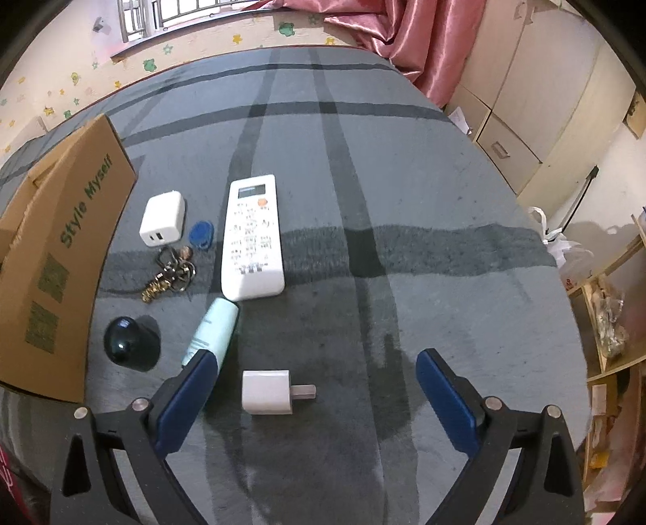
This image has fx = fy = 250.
Of the spot at (268, 448) and the spot at (410, 110), which lies nearer to the camera?
spot at (268, 448)

what depth is the spot at (528, 273) at
I need it in m.
0.193

What's the depth to the spot at (444, 251)? I need it in m.
0.206

